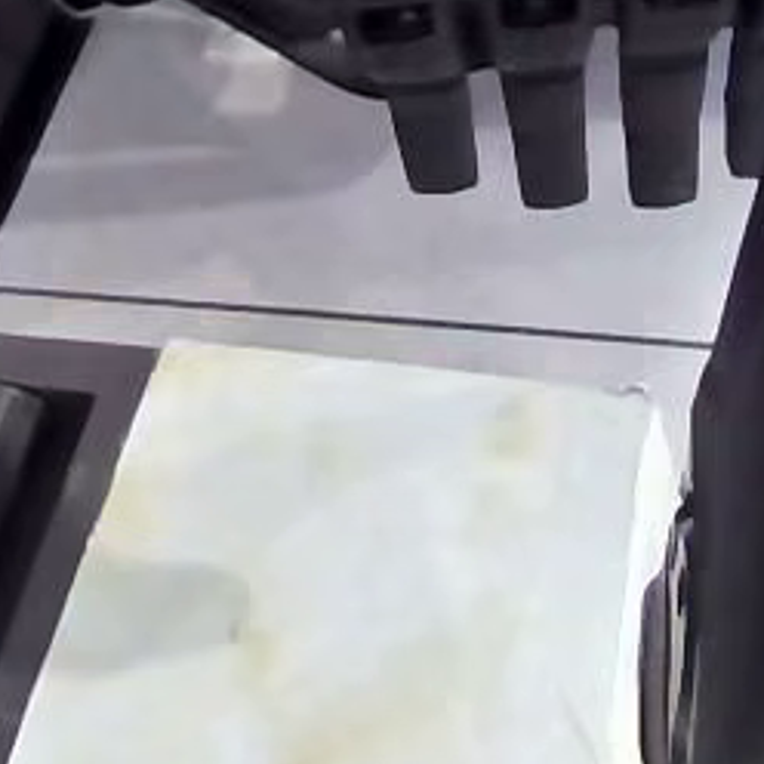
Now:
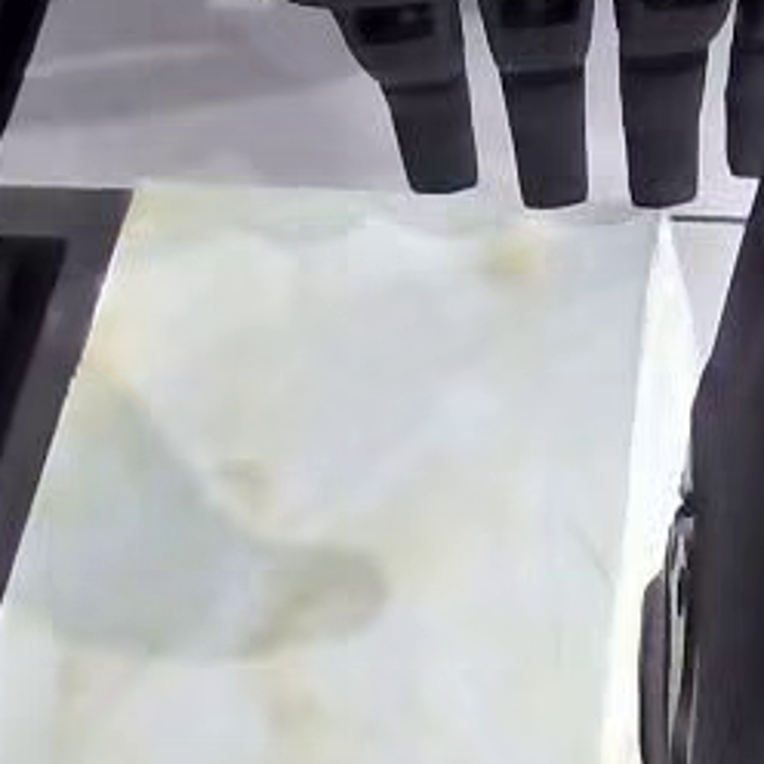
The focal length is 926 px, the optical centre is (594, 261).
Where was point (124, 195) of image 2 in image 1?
[151, 354]
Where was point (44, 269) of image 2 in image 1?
[70, 421]
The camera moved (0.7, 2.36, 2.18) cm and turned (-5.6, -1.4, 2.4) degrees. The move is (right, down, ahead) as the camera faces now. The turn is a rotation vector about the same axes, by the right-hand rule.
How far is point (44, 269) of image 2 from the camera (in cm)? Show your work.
Match in image 1: (70, 421)
Lens distortion: small
With the camera's turn undone = (70, 421) rotated by (5.6, 1.4, -2.4) degrees = (111, 348)
Parallax in y = 348 - 269 = 79 px
Pixels from centre = 348 - 261 = 87 px
Depth = (focal length * move down - pixels from centre * move ahead) / parallax = (926 * 2.36 - 87 * 2.18) / 79 = (2185.36 - 189.66) / 79 = 1995.7 / 79 = 25.3 cm
